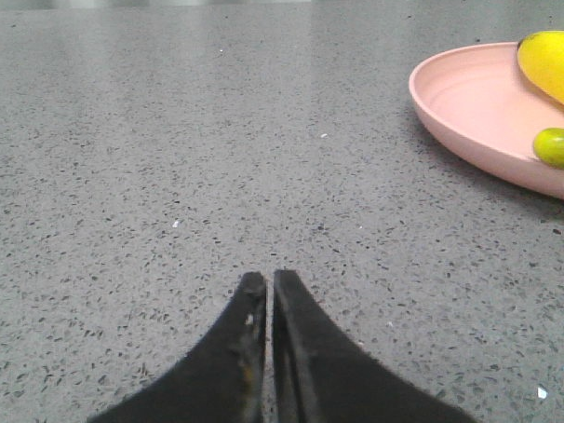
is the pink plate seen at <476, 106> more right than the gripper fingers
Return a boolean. True
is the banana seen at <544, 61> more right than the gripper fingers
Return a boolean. True
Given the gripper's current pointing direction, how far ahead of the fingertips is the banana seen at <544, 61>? 21.4 cm
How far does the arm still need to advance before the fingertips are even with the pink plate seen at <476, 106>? 21.7 cm
